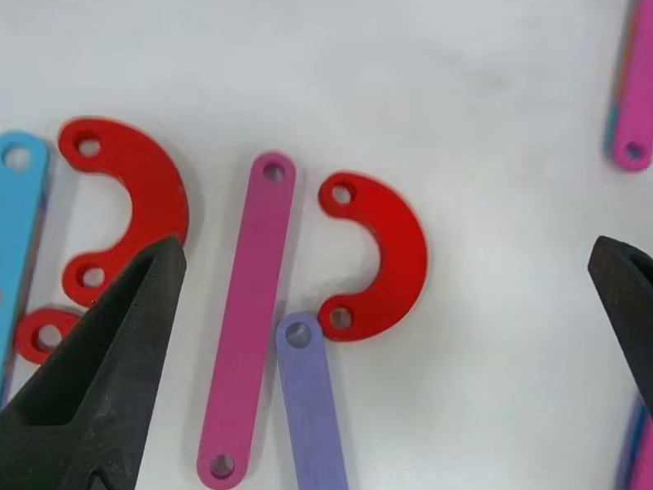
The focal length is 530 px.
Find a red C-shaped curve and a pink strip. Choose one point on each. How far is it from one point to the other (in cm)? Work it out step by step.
Red C-shaped curve: pixel (358, 314), depth ≈ 20.9 cm
Pink strip: pixel (221, 465), depth ≈ 19.4 cm
Difference in the image plane ≈ 7.3 cm
Depth difference = 20.9 − 19.4 = 1.5 cm
Distance = √(difference in the image plane² + depth difference²) = √(7.3² + 1.5²) = 7.5 cm
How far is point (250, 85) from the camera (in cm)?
22.2
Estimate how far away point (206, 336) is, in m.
0.201
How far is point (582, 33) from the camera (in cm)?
26.2
